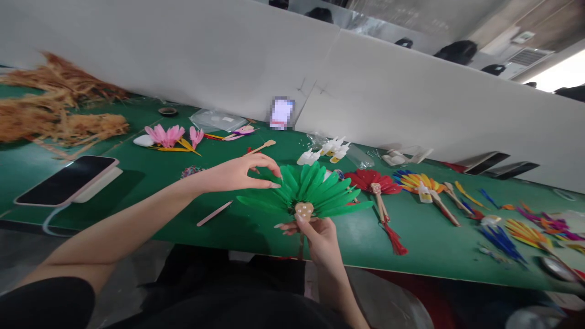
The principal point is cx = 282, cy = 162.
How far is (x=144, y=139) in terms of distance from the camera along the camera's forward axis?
431 mm

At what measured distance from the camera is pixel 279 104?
1.813ft

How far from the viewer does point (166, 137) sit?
453mm

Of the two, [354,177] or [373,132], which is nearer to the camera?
[354,177]

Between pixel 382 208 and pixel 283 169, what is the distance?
1.367ft

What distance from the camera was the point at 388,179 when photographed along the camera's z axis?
523mm

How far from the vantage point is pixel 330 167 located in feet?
1.857

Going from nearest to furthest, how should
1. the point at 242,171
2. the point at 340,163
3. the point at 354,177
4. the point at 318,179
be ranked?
the point at 242,171 < the point at 318,179 < the point at 354,177 < the point at 340,163

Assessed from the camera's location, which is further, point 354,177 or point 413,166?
point 413,166

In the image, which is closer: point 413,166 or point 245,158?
point 245,158

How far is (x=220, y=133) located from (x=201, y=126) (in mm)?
78

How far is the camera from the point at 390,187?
49.5cm

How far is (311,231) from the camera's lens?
0.739 ft

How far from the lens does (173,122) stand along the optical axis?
54.3 centimetres

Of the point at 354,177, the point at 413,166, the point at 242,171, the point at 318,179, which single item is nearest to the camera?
the point at 242,171

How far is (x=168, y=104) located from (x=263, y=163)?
0.652m

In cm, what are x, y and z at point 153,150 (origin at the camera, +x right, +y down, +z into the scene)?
(-38.3, -4.9, 43.0)

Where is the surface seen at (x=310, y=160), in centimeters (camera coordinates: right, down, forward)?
(9.2, -1.4, 48.3)

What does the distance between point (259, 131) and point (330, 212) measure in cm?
49.4

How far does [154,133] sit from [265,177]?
0.444 meters

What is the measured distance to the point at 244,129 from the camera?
58.4 centimetres

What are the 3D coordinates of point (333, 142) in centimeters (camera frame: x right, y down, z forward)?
(19.0, -10.2, 54.1)

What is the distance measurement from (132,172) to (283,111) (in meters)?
0.534
